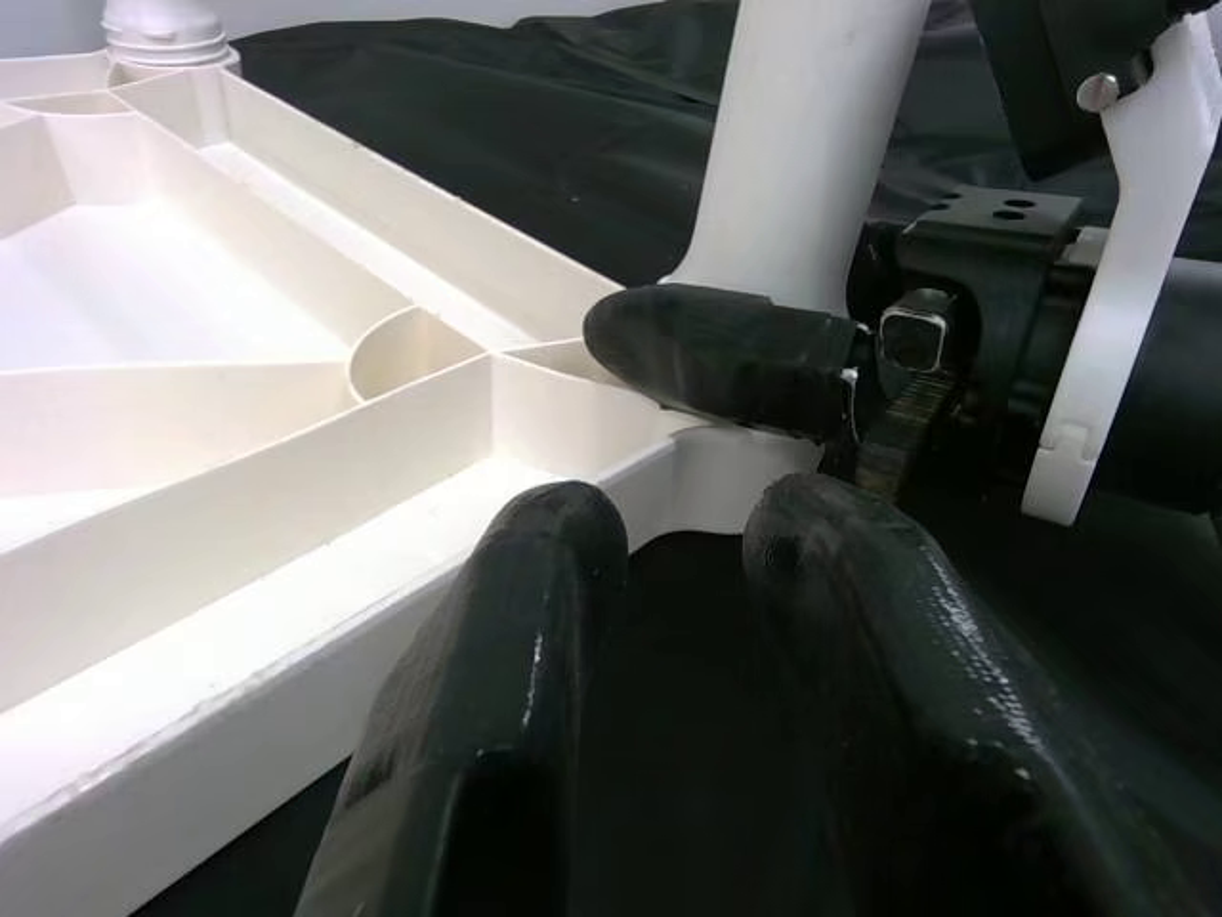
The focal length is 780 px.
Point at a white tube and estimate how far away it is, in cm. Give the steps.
Pixel: (816, 75)
Endpoints: (719, 120), (880, 161)
Size in the image = sqrt((880 - 719)**2 + (161 - 120)**2) = 166 px
Actual size ~ 3.6 cm
Distance from the camera = focal length * actual size / size in the image = 780 * 3.6 / 166 = 16.9 cm
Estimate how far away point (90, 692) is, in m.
0.151
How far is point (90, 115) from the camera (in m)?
0.294
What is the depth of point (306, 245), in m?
0.247
